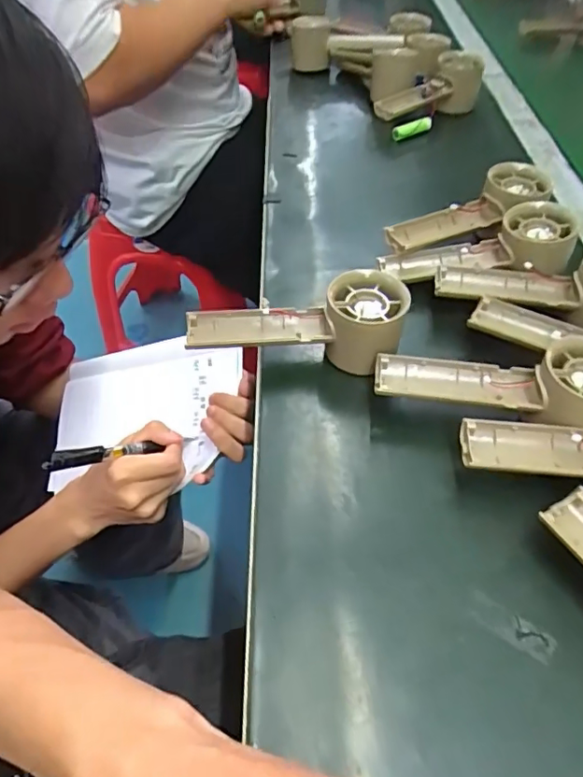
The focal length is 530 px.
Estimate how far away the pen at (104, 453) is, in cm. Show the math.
Edges: (42, 468), (164, 445)
True size across the view ≈ 10.9 cm
Size in pixels = sqrt((164 - 42)^2 + (468 - 445)^2) = 124 px
Depth = focal length * true size / size in pixels = 530 * 10.9 / 124 = 46.6 cm
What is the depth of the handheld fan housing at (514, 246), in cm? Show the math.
Edges: (377, 259), (574, 248)
True size across the view ≈ 16.4 cm
Size in pixels = sqrt((574 - 377)^2 + (259 - 248)^2) = 197 px
Depth = focal length * true size / size in pixels = 530 * 16.4 / 197 = 44.1 cm
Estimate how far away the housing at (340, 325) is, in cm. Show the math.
Edges: (186, 316), (397, 351)
True size across the view ≈ 15.7 cm
Size in pixels = sqrt((397 - 186)^2 + (351 - 316)^2) = 214 px
Depth = focal length * true size / size in pixels = 530 * 15.7 / 214 = 38.9 cm
